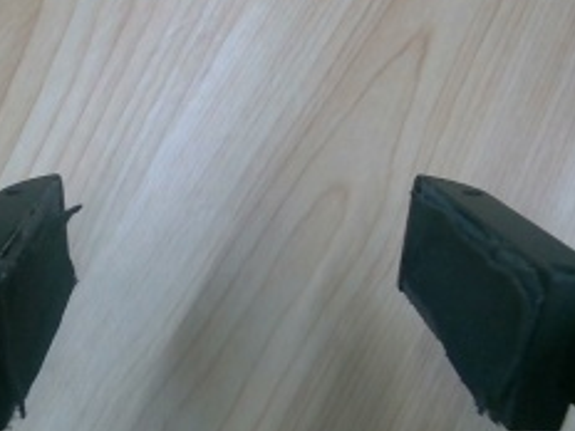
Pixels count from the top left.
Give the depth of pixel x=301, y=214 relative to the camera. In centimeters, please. Pixel x=301, y=214 sits about 13.8 cm away.
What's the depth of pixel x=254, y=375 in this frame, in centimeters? Estimated at 12.8 cm.
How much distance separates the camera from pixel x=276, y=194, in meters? Looks like 0.140 m.
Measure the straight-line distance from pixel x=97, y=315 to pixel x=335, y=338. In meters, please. approx 0.059 m
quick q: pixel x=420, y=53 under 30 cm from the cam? Yes.
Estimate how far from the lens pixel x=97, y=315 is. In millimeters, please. Around 131 mm.
